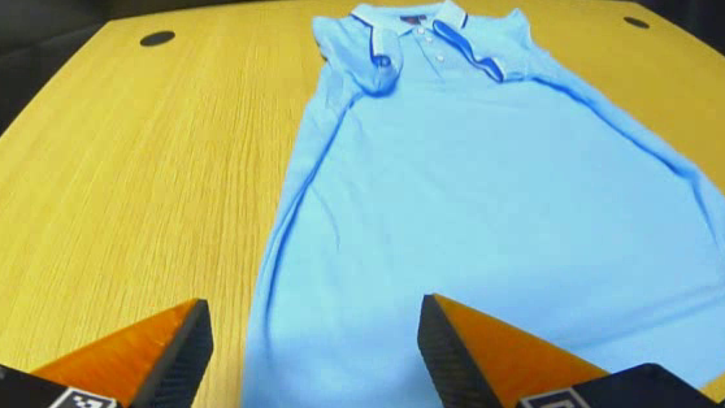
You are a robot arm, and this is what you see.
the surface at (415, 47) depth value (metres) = 0.448
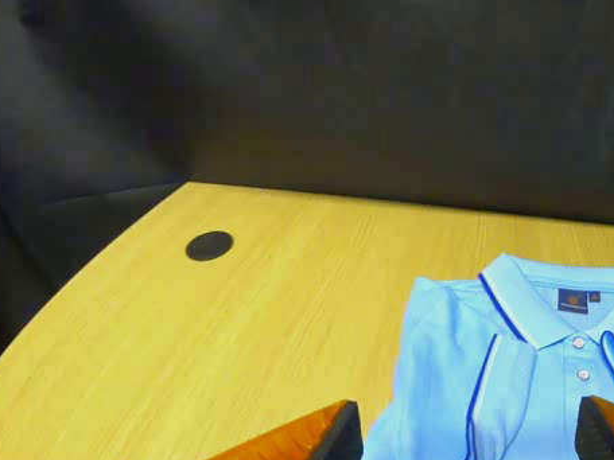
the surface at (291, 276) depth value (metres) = 0.396
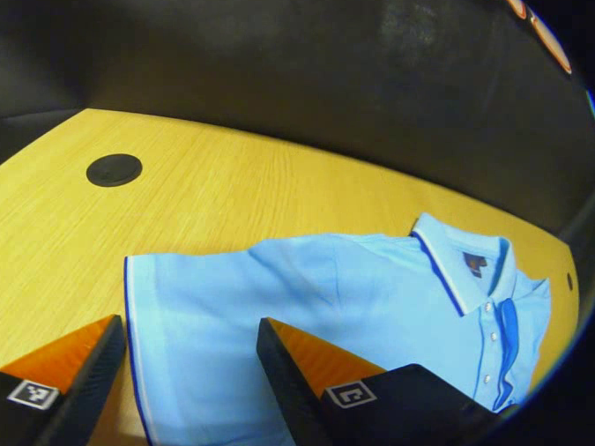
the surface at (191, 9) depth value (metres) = 0.177
